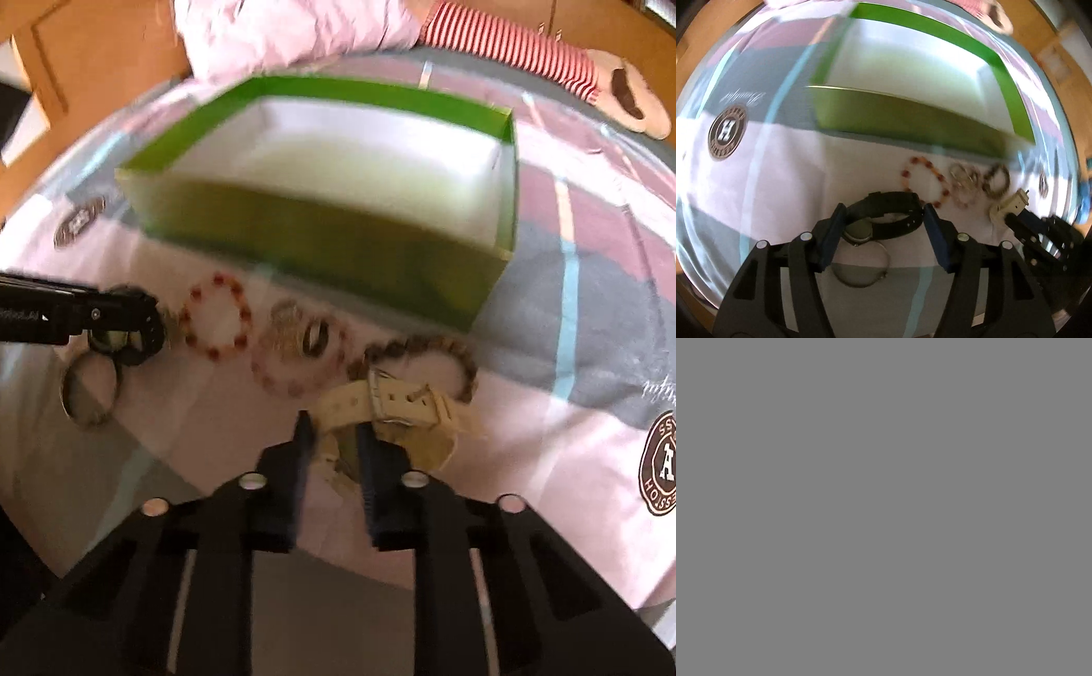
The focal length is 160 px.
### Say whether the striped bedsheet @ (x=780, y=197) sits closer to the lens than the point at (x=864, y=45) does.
Yes.

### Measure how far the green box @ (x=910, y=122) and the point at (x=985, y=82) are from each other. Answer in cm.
I'd say 25.2 cm.

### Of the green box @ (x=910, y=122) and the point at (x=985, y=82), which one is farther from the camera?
The point at (x=985, y=82) is further away.

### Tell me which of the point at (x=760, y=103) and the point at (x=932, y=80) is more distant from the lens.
It's the point at (x=932, y=80).

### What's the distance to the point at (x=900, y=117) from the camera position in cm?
The point at (x=900, y=117) sits about 13.5 cm away.

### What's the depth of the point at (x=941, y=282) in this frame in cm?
I'd say 15.0 cm.

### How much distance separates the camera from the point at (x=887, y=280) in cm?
The point at (x=887, y=280) sits about 14.1 cm away.

